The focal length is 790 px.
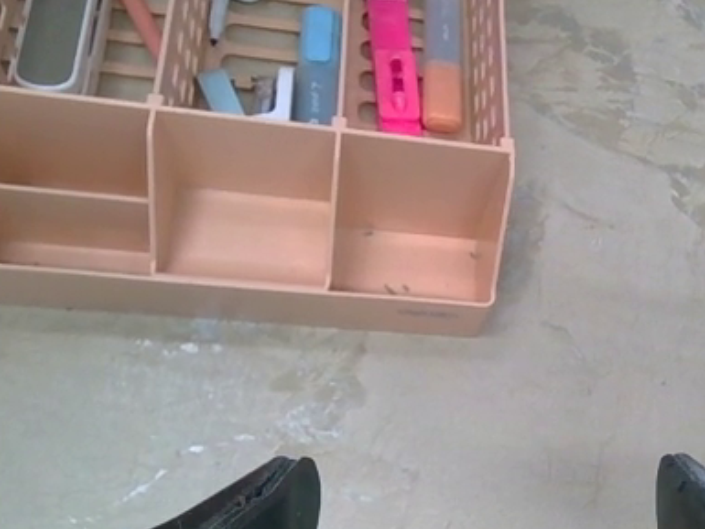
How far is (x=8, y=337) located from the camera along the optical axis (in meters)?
0.419

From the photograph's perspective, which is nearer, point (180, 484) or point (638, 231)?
point (180, 484)

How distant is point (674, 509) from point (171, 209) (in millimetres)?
333

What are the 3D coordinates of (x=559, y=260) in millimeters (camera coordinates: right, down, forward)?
(122, -3, 454)

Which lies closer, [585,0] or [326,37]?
[326,37]

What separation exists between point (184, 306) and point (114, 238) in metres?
0.045

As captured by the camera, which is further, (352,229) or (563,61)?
(563,61)

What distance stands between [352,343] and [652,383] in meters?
0.169

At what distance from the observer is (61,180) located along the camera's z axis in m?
0.426

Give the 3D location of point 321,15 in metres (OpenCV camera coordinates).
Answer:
(-0.015, -0.146, 0.496)

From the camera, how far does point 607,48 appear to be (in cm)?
53.5

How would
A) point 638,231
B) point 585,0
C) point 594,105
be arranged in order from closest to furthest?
point 638,231 < point 594,105 < point 585,0

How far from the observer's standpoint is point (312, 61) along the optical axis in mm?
480

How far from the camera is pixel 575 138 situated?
0.497 m

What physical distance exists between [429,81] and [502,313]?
0.489 feet

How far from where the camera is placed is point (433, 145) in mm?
378

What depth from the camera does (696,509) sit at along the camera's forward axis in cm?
10.5

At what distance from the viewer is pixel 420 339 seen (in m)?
0.427

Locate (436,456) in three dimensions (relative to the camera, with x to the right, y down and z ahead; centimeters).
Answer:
(4.3, 9.8, 39.8)

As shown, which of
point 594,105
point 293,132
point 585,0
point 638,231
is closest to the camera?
point 293,132

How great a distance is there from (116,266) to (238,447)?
0.109m

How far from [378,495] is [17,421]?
17.0 centimetres

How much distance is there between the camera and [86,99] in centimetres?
37.7
